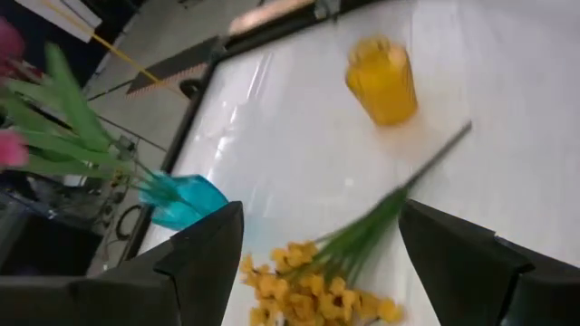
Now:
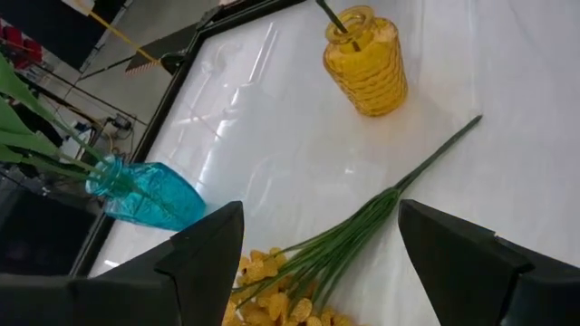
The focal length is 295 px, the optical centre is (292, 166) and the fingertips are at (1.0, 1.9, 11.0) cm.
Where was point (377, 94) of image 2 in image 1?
[391, 107]
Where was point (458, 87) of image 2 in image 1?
[451, 99]
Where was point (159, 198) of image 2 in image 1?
[199, 207]
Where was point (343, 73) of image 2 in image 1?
[361, 90]
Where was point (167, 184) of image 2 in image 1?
[205, 194]
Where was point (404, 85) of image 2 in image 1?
[414, 99]
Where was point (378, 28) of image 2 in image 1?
[392, 52]
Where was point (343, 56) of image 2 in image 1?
[363, 75]
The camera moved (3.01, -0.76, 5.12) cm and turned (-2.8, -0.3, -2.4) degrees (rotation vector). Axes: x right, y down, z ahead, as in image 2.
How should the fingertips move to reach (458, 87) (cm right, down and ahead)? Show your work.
Match in image 1: (451, 99)
Lens distortion: small
With the camera's turn undone = (451, 99) rotated by (2.8, 0.3, 2.4) degrees = (458, 90)
Disparity in y = 90 - 87 = 3 px, too small to triangulate
Estimated depth ≈ 29.0 cm
Right of the camera ≈ 16.5 cm
Down from the camera ≈ -7.8 cm
From the fingertips = (right, down, depth) - fingertips = (16.5, -7.8, 29.0) - (1.0, 1.9, 11.0) = (15.5, -9.7, 18.0) cm
If I closed now, would that point be between the fingertips? no
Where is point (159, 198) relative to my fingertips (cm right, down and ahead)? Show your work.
Match in image 1: (199, 207)
Lens distortion: small
With the camera's turn undone = (199, 207) rotated by (2.8, 0.3, 2.4) degrees = (200, 188)
Disparity in x = 200 - 159 = 41 px
Pixels from centre = 200 - 292 = -92 px
Depth = (focal length · move right - pixels from centre · move ahead) / disparity = (295 · 3.01 - (-92) · 5.12) / 41 = (887.95 - (-471.04)) / 41 = 1358.99 / 41 = 33.1 cm
Right of the camera ≈ -15.1 cm
Down from the camera ≈ 3.7 cm
From the fingertips = (right, down, depth) - fingertips = (-15.1, 3.7, 33.1) - (1.0, 1.9, 11.0) = (-16.1, 1.8, 22.1) cm
If I closed now, would that point be between the fingertips? no
